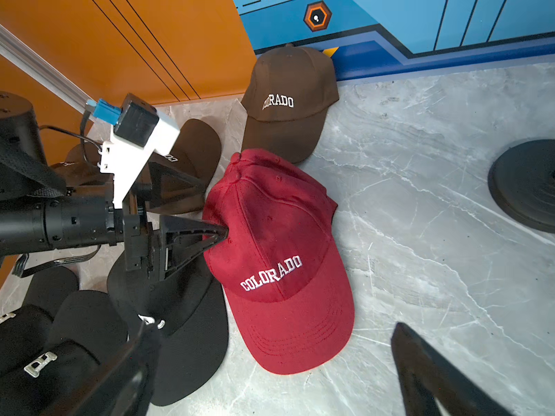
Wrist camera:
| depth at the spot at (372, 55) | 16.9 inches |
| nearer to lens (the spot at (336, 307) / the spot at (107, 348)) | The spot at (336, 307) |
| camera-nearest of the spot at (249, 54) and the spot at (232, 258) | The spot at (232, 258) |
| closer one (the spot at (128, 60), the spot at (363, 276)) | The spot at (363, 276) |
